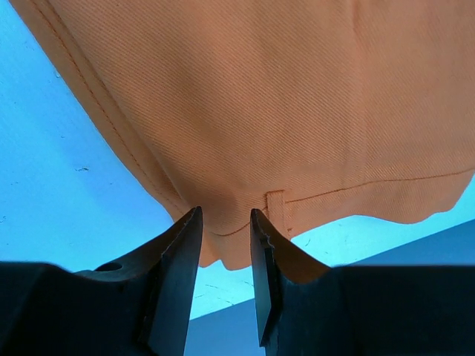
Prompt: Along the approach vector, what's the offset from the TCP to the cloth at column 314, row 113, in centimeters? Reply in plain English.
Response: Projected onto the approach axis, the distance from the fingertips to the cloth at column 314, row 113 comes to 3.0 centimeters.

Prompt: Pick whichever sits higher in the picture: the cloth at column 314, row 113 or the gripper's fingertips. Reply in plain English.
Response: The cloth at column 314, row 113 is higher in the picture.

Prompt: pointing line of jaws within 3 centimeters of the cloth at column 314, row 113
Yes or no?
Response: no

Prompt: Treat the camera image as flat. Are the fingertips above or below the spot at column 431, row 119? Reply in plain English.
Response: In the camera image, the fingertips are below the spot at column 431, row 119.

